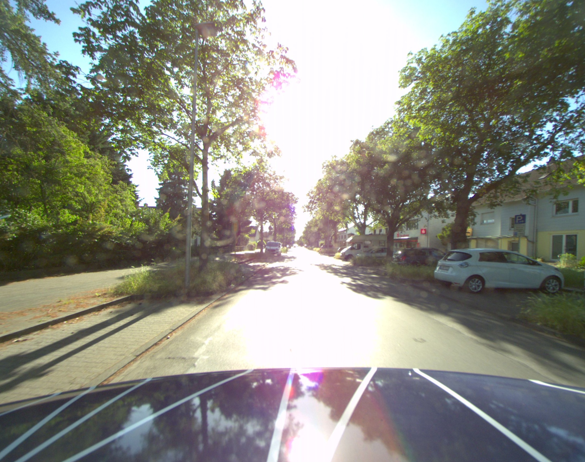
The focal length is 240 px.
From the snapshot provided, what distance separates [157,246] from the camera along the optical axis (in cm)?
1573

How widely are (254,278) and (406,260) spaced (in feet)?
29.2

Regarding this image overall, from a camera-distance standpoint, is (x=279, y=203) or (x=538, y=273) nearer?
(x=538, y=273)

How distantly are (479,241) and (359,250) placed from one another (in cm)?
1573

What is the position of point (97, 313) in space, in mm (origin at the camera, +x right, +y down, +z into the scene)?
(-4224, 1786, 5079)

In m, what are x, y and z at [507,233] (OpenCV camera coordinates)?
(21.64, 0.33, 24.05)

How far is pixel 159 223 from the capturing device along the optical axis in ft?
54.5

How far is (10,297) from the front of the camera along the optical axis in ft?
19.8

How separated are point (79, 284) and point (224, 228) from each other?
1074 inches

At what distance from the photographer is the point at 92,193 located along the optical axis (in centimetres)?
1192

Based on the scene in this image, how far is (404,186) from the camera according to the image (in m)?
12.6

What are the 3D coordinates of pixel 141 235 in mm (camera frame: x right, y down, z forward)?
(-8674, 271, 13836)

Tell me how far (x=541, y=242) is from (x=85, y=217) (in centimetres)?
3379

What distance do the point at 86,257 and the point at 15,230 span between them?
132 inches

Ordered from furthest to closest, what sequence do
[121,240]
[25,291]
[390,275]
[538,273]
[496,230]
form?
[496,230] > [121,240] > [390,275] > [538,273] > [25,291]

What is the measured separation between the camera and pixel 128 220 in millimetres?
16266

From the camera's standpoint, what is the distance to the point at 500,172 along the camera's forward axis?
8276 millimetres

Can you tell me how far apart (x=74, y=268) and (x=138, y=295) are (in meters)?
6.37

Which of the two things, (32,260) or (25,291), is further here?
(32,260)

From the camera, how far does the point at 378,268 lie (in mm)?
17106

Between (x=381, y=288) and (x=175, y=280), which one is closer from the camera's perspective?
(x=175, y=280)

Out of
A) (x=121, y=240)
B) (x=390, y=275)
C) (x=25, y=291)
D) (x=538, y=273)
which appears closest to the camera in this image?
(x=25, y=291)

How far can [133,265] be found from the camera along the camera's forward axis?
13403 millimetres
